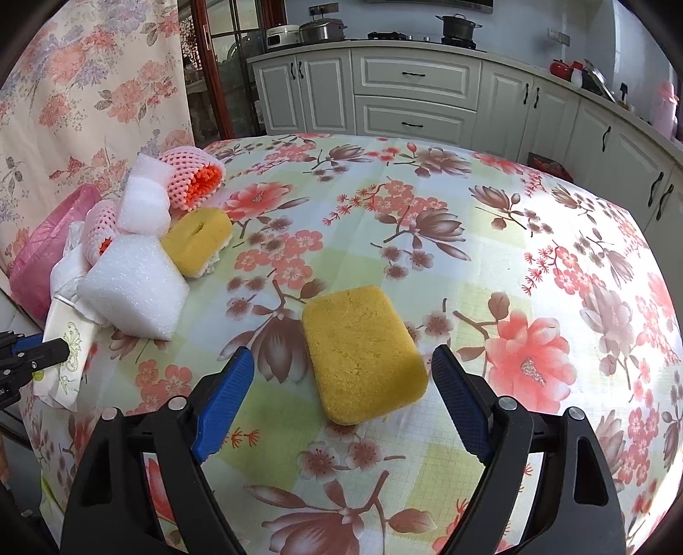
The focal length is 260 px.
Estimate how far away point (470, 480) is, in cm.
9.7
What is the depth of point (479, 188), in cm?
24.9
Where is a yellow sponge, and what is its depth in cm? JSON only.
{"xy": [368, 369], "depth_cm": 11.3}
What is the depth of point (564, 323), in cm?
14.4
